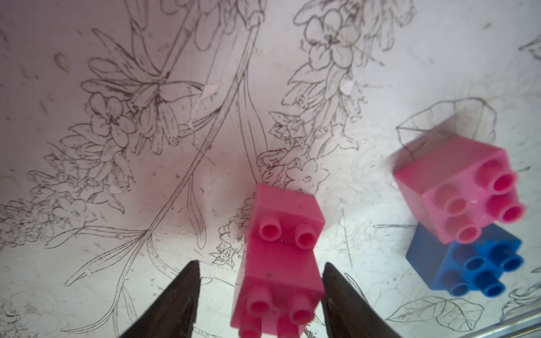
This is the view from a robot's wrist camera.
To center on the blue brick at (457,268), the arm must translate right.
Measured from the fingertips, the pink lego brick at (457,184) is 4 in away.
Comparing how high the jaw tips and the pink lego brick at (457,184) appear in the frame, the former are lower.
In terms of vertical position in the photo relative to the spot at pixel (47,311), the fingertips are further up.
